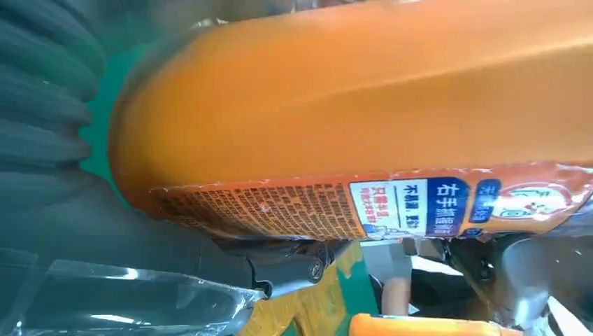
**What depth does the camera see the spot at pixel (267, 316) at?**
It's about 14.1 in away.

